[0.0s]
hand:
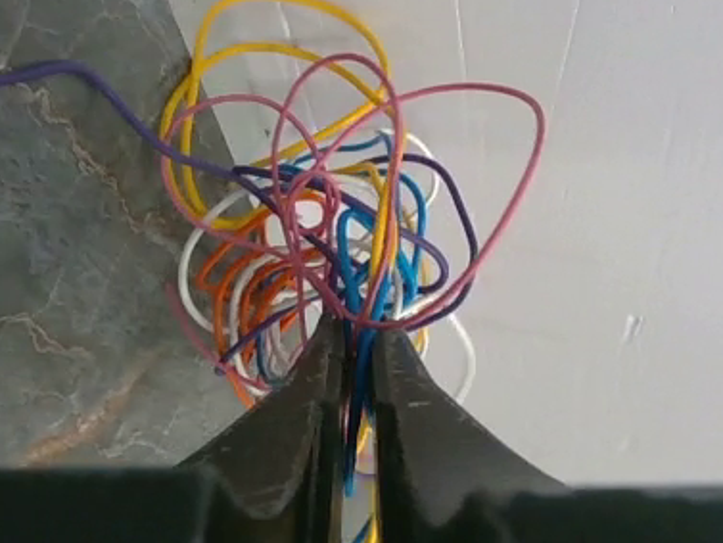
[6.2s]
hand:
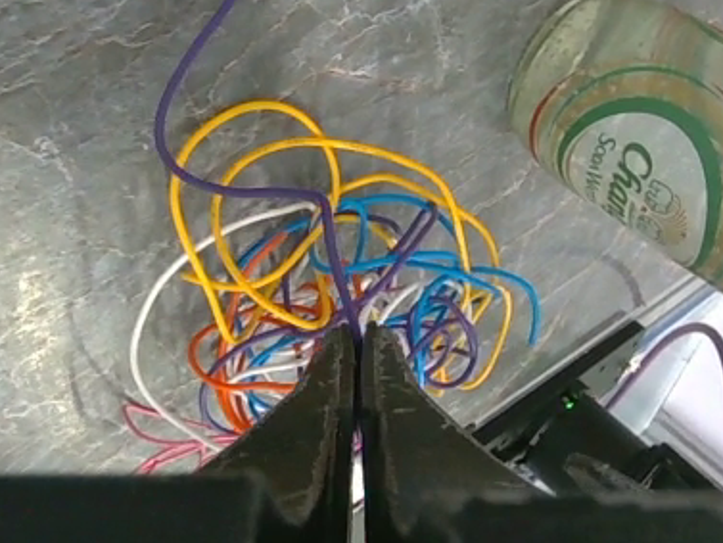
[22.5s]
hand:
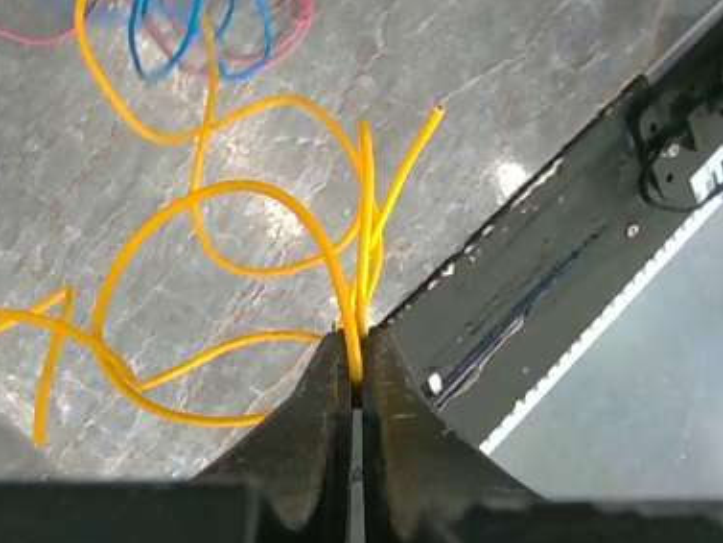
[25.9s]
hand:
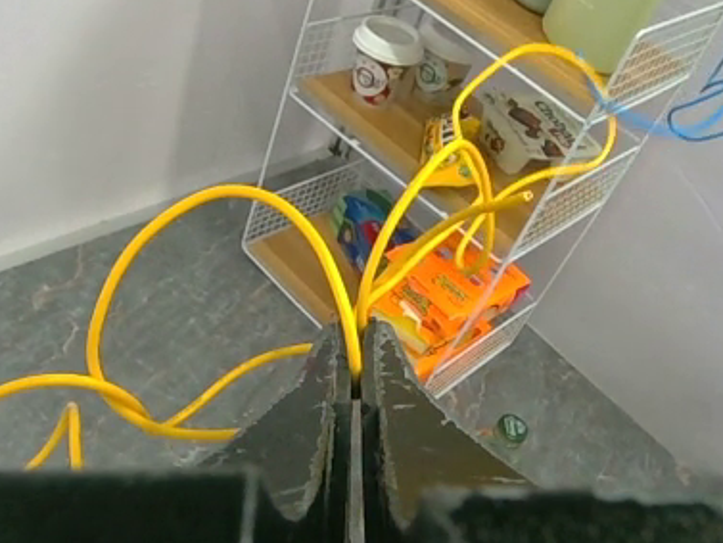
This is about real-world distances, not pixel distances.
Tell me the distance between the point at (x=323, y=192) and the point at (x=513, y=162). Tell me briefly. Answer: Looks like 31.8 centimetres.
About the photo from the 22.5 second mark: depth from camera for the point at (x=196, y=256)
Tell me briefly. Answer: Close to 32.4 centimetres.
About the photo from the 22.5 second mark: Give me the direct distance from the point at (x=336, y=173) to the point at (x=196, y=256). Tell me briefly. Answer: approx 7.5 centimetres
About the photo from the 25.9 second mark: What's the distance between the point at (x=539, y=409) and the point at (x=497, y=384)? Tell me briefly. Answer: roughly 5.7 centimetres
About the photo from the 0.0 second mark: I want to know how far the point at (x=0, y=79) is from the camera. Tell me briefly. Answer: 12.3 centimetres or so.
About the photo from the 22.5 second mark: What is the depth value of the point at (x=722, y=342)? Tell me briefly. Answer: Maybe 57.4 centimetres.
